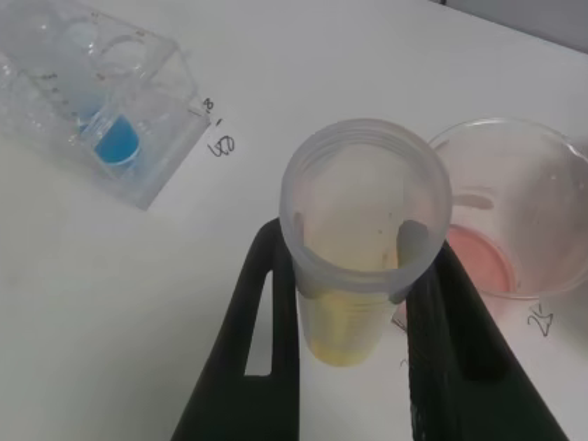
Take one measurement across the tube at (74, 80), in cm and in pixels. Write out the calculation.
Physical span ~ 2.8 cm
Edge pixels: (50, 102), (91, 66)
Span in the image = sqrt((91 - 50)**2 + (102 - 66)**2) = 55 px
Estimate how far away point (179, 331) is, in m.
0.273
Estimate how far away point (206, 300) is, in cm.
28.0
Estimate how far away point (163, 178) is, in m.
0.313
